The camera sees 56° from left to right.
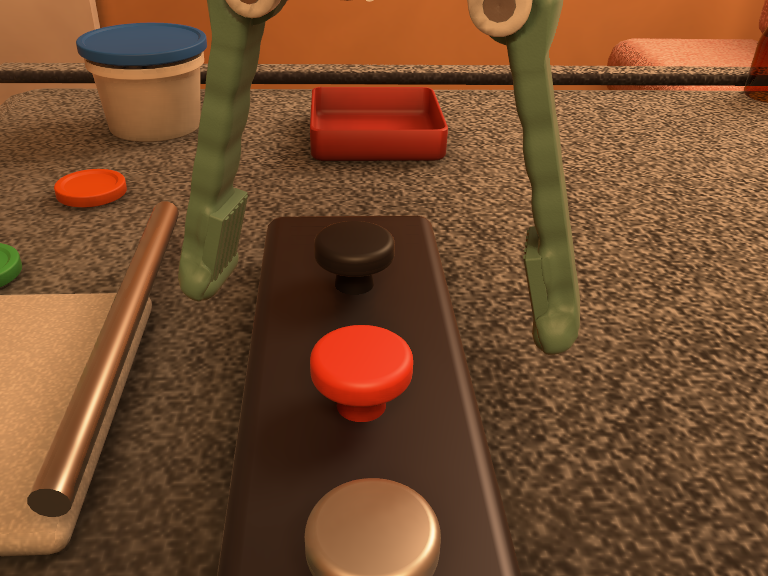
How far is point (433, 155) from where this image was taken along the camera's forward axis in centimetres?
63.8

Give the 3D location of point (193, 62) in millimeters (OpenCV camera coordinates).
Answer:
(-169, -201, 647)

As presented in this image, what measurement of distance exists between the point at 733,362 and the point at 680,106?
459 millimetres

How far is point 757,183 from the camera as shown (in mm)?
622

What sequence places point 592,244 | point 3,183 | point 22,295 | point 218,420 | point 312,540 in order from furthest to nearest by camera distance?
point 3,183 > point 592,244 > point 22,295 > point 218,420 > point 312,540

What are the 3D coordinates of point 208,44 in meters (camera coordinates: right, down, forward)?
(-0.502, -0.697, 2.083)

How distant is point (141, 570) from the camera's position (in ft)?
0.957

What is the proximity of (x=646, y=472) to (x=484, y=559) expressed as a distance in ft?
0.398

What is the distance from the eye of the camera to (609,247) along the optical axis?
522 millimetres

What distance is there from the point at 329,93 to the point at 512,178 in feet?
0.712

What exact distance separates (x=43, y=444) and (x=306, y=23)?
1.927 m

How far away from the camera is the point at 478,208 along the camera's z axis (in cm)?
56.9

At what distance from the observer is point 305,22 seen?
206.7cm

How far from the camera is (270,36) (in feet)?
6.831

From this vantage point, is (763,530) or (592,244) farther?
(592,244)

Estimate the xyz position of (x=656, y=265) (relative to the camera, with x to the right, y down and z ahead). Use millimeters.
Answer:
(188, -16, 502)

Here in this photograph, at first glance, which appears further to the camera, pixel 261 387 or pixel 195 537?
pixel 261 387

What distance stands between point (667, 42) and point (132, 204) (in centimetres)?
171.8

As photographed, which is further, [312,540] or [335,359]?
[335,359]

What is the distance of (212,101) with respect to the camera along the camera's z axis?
24.7 cm

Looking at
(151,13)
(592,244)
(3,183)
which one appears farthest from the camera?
(151,13)

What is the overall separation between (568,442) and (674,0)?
6.900 ft

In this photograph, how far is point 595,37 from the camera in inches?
84.42
